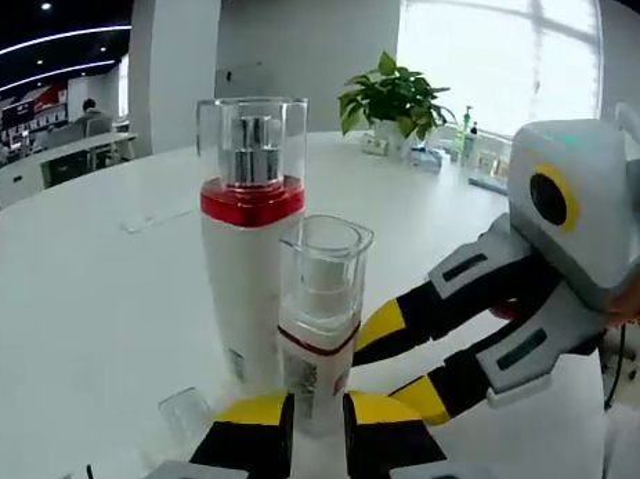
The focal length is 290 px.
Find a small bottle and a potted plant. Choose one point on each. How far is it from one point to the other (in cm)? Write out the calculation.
Small bottle: pixel (310, 268), depth ≈ 9.6 cm
Potted plant: pixel (393, 97), depth ≈ 84.0 cm
Gap in the image plane ≈ 60.6 cm
Depth gap = 84.0 − 9.6 = 74.4 cm
Straight-line distance = √(gap in the image plane² + depth gap²) = √(60.6² + 74.4²) = 96.0 cm
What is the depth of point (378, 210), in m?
0.46
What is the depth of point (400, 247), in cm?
35.5
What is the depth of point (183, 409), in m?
0.15
